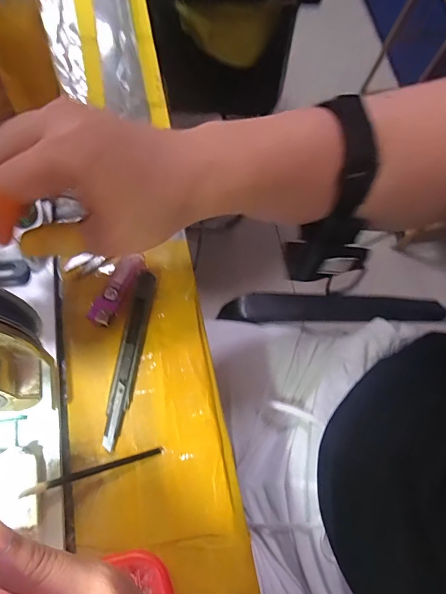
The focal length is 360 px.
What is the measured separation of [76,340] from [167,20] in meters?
0.77

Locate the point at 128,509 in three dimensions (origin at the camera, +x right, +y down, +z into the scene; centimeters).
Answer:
(-7.2, 16.7, 24.3)

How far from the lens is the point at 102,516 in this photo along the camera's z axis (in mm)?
238

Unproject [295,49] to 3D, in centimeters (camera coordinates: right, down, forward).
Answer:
(23.5, -87.6, 168.1)

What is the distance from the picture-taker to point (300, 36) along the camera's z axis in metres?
1.66

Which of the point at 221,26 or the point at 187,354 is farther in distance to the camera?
the point at 221,26

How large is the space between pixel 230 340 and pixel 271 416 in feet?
0.37

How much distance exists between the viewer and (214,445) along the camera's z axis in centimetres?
28.0

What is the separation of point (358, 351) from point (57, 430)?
358mm

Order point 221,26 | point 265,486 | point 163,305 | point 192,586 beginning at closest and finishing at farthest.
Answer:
point 192,586 → point 163,305 → point 265,486 → point 221,26

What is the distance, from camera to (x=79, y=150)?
0.676 feet

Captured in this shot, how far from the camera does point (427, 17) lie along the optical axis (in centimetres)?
141.4

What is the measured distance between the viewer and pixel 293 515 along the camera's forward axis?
364 mm

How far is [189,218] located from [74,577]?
8.55 inches

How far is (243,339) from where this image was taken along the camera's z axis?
0.50 m

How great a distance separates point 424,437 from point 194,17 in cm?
84.2

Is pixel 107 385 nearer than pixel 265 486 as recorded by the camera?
Yes

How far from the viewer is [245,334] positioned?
0.51 meters

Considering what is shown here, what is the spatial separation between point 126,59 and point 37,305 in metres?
0.29

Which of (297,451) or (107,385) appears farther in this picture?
(297,451)

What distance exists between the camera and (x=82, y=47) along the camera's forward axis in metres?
0.46

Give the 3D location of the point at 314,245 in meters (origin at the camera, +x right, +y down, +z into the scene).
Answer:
(0.065, -0.031, 0.310)

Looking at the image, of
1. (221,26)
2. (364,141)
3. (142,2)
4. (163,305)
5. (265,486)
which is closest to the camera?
(364,141)
